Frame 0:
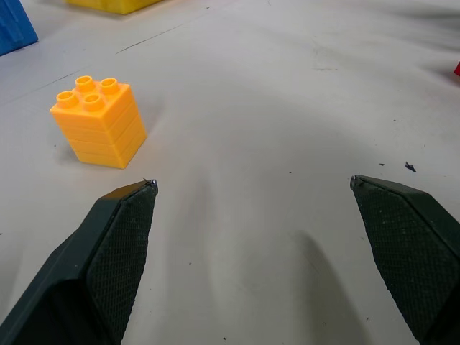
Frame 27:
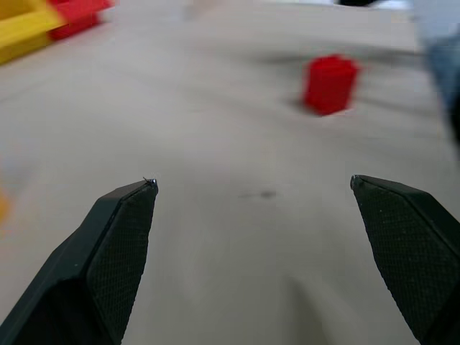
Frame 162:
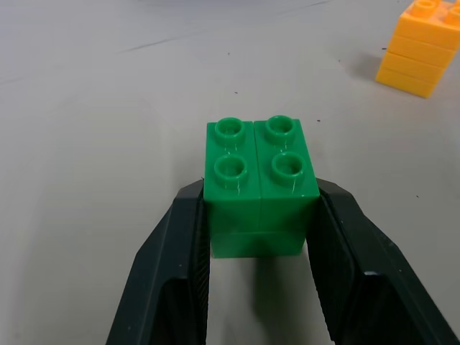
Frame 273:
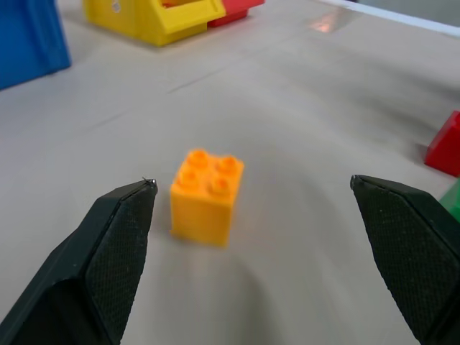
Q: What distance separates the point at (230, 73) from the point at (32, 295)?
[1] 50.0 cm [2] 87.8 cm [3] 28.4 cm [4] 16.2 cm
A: [3] 28.4 cm
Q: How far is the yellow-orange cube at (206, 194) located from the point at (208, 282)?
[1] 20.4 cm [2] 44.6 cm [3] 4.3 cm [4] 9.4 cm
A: [3] 4.3 cm
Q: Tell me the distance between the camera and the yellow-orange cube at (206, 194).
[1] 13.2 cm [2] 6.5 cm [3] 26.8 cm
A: [1] 13.2 cm
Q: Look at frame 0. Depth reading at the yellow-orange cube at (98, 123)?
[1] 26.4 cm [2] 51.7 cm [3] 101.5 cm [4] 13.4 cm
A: [4] 13.4 cm
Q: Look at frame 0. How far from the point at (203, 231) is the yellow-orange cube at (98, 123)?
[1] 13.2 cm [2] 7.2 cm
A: [2] 7.2 cm
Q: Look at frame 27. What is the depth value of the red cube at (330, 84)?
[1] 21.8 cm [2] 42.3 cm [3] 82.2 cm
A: [1] 21.8 cm
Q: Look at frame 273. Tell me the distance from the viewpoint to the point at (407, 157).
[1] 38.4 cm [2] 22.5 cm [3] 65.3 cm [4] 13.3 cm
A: [2] 22.5 cm
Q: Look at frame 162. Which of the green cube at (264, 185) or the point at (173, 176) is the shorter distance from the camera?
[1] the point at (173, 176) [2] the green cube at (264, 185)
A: [2] the green cube at (264, 185)
